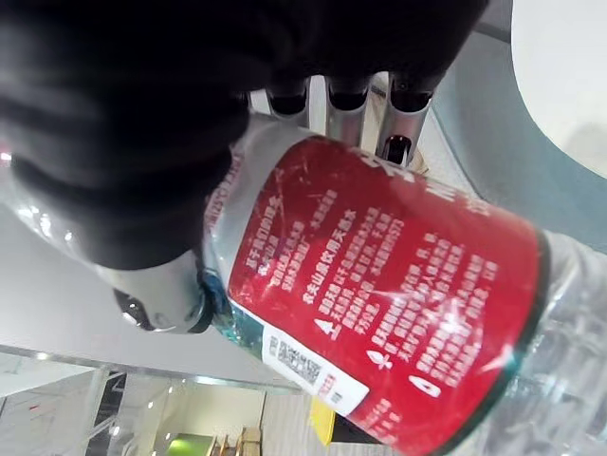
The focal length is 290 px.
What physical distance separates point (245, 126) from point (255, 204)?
2.5cm

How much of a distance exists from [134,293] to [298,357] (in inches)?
1.87

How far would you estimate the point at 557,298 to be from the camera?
2.74 inches

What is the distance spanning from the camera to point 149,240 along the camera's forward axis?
6.3 cm

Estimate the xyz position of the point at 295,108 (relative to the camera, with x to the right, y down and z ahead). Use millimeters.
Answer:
(-1, -55, 120)

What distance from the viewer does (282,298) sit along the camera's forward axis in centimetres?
8.0

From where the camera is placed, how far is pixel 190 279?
0.082 metres

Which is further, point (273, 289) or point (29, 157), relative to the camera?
point (273, 289)

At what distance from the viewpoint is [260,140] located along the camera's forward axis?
0.278 ft

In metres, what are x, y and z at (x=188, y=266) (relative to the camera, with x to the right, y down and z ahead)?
(-0.030, 0.008, 0.078)

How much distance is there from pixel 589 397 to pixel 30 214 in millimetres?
150

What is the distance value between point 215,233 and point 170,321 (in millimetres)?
30

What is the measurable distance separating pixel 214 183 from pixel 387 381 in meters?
0.066

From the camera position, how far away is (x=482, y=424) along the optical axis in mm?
70

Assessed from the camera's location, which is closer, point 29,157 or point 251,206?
point 29,157

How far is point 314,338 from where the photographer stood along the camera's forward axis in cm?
7.9

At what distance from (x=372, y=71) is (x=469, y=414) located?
8.7 centimetres

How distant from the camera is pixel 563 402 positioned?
0.067 m

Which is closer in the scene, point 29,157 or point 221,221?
point 29,157

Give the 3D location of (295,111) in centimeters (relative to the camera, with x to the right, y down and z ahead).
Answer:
(-0.1, -5.4, 12.1)

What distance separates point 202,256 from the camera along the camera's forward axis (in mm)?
84
